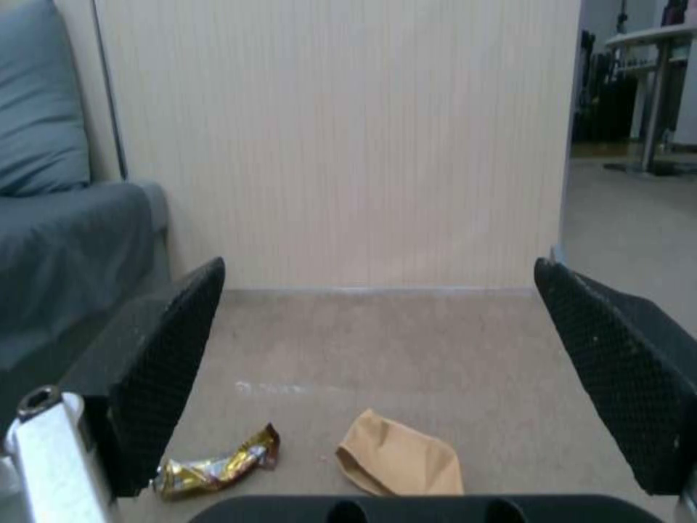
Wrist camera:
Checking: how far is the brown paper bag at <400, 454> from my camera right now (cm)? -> Approximately 53.1 centimetres.
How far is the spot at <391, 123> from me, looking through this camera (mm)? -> Approximately 1008 millimetres.
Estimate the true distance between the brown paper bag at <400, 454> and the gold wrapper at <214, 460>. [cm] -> Approximately 30.3 centimetres.
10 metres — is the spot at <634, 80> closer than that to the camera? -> Yes.
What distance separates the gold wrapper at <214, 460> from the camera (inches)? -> Approximately 22.7 inches.
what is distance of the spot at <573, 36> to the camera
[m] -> Approximately 0.900 metres.
